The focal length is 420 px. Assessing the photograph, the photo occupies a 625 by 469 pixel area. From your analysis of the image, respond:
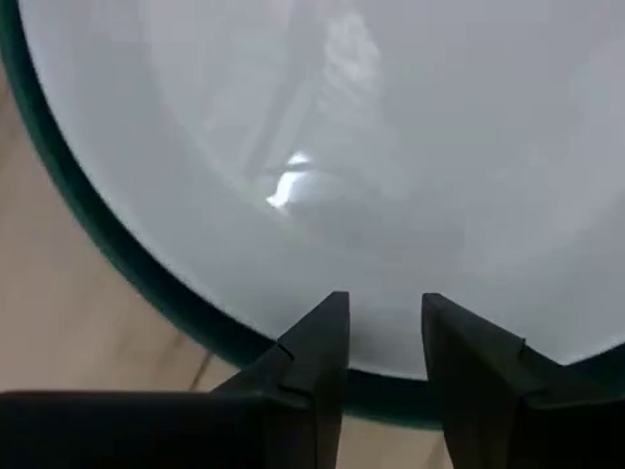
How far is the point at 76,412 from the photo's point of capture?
35 mm

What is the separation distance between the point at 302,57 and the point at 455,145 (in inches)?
2.30

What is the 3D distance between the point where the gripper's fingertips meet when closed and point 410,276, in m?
0.04

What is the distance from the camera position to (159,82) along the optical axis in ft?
0.44

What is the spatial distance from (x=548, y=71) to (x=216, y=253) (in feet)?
0.42

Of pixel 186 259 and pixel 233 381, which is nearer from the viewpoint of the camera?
pixel 233 381

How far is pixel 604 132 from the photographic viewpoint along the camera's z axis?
0.14 m

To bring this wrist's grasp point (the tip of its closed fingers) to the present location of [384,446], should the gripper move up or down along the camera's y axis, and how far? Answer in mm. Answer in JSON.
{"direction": "down", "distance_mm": 57}

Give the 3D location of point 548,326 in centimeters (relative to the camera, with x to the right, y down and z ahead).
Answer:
(7.8, 3.0, 13.3)

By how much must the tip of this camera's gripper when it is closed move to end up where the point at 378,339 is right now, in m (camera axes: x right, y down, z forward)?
(0.002, 0.013, 0.023)

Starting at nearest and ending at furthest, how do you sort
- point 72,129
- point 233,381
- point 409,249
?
point 233,381 < point 72,129 < point 409,249

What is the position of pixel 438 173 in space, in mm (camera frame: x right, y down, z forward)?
(43, -21, 142)

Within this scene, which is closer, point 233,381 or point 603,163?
point 233,381

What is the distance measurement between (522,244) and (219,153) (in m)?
0.11

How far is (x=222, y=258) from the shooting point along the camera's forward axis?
130 mm

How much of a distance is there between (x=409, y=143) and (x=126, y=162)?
8.8 centimetres

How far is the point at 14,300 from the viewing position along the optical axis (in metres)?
0.14

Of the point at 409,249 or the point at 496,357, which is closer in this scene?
the point at 496,357

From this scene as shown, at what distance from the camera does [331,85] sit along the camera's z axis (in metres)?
0.14

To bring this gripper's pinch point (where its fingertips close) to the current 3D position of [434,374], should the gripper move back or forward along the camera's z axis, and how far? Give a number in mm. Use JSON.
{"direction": "back", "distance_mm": 20}

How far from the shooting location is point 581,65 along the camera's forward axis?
14.1 centimetres

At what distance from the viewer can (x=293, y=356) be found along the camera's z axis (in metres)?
0.07

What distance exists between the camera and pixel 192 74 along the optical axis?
135 millimetres

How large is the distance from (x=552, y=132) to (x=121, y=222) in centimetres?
14.4

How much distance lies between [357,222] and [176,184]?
58 mm

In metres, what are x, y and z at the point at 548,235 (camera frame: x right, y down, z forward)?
(0.083, 0.000, 0.142)

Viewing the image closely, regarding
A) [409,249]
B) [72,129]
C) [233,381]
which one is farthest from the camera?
[409,249]
